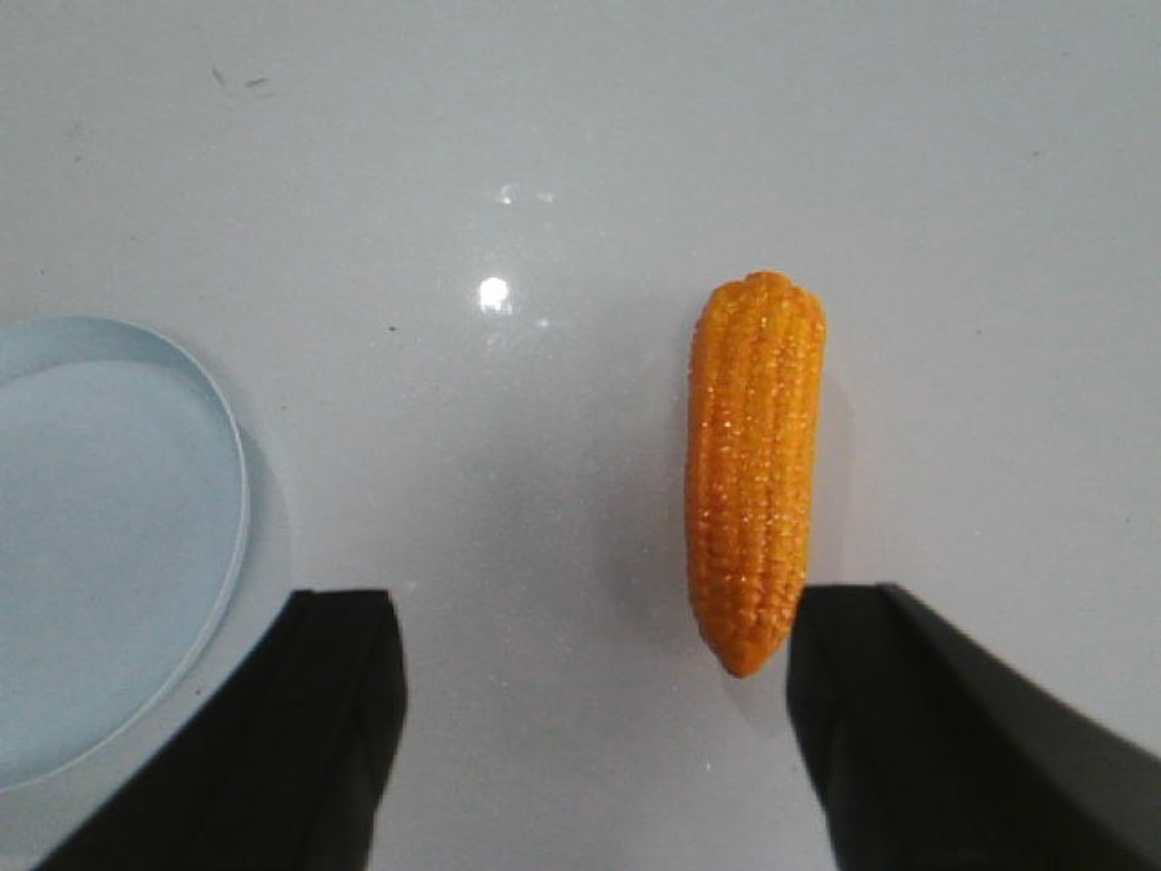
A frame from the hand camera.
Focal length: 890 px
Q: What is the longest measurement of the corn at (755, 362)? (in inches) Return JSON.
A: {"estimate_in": 5.4}
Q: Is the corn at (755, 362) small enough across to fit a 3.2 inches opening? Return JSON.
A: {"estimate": true}
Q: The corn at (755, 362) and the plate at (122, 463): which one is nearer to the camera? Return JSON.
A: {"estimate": "corn"}
